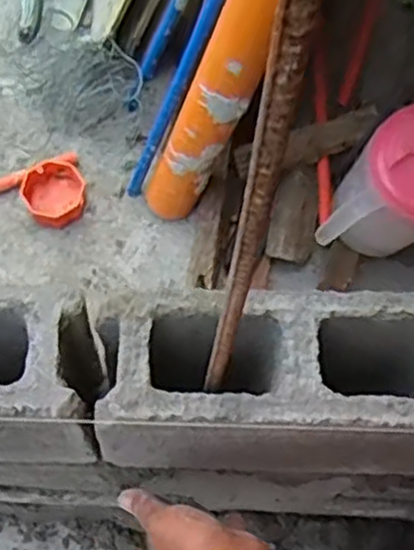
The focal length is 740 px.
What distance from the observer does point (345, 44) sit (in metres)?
1.392

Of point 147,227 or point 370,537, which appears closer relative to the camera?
point 370,537

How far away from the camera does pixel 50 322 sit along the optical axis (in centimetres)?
50.7

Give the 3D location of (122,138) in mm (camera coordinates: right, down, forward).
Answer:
(-158, -245, 1395)

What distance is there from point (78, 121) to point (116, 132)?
7.2 cm

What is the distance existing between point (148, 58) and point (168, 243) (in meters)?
0.317

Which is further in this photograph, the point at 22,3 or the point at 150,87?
the point at 22,3

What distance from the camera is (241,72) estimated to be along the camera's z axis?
1000 mm

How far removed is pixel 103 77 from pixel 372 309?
940 millimetres

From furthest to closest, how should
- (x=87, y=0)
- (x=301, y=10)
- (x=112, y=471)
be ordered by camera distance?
1. (x=87, y=0)
2. (x=112, y=471)
3. (x=301, y=10)

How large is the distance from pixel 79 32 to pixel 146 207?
0.381m

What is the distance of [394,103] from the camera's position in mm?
1306

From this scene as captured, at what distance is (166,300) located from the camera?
0.516 meters

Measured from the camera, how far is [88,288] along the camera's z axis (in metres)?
1.280

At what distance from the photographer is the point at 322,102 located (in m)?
1.375

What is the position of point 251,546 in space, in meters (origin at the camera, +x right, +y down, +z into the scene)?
(0.034, 0.201, 0.535)

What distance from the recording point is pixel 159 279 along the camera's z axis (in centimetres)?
130.2

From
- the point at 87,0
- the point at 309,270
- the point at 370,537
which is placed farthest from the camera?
the point at 87,0

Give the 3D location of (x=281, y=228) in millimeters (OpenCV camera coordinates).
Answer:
(122, -74, 1283)

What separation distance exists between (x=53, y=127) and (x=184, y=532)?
1.011 m

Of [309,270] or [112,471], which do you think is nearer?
[112,471]

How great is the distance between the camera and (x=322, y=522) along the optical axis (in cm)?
106.3

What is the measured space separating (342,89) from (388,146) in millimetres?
349
